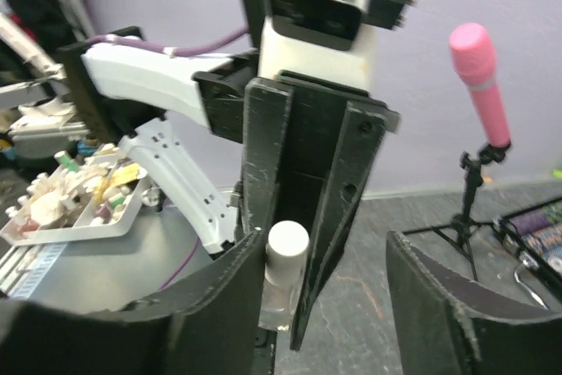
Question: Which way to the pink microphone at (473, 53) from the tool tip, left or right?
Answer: right

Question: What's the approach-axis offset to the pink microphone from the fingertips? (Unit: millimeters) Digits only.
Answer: 275

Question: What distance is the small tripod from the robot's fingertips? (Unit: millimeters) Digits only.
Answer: 448

